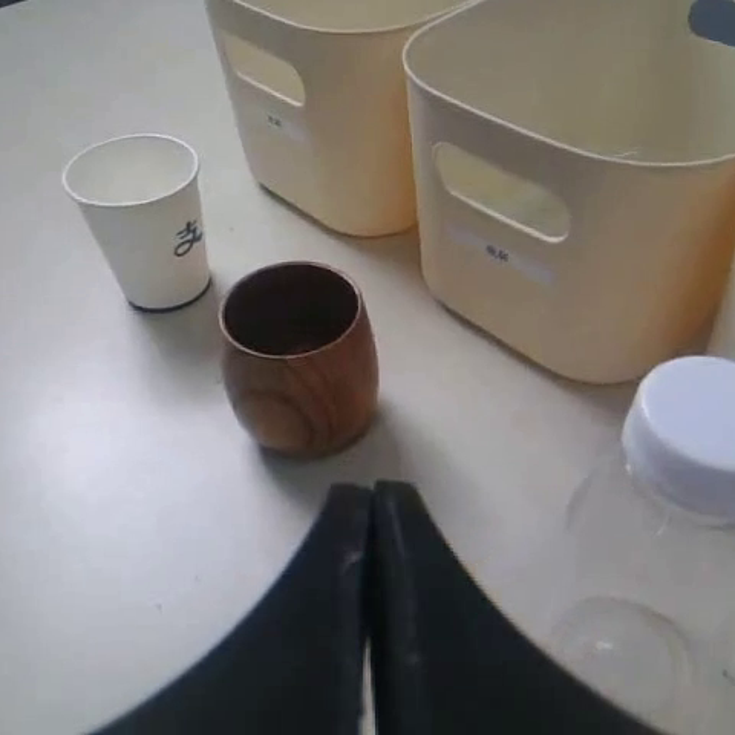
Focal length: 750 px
Would choosing the wooden cup located at 299,359 be an error if the request was for whichever of the wooden cup located at 299,359 and the bottle located at 674,544 is further left in the image?
[a] no [b] yes
-> a
In a left-to-right scan of the image, is the bottle located at 674,544 met before or after the midpoint?
[a] before [b] after
-> b
Were both items moved onto the same ray from the camera without changing their distances, which would be the occluder, the bottle located at 674,544 or the paper cup located at 132,184?
[a] the bottle [b] the paper cup
-> a
Once the picture is rotated 180 degrees, which would have the larger top-origin y pixel value, the paper cup located at 132,184 or the bottle located at 674,544?
[a] the paper cup [b] the bottle
-> a
Suppose the gripper picks items starting from the bottom of the frame and working up. Which of the wooden cup located at 299,359 or the paper cup located at 132,184 does it pick first?
[a] the wooden cup [b] the paper cup
-> a
In a nearest-first ordering of the bottle located at 674,544 and the paper cup located at 132,184 by distance from the camera, would placing the paper cup located at 132,184 second be wrong or correct?
[a] wrong [b] correct
-> b
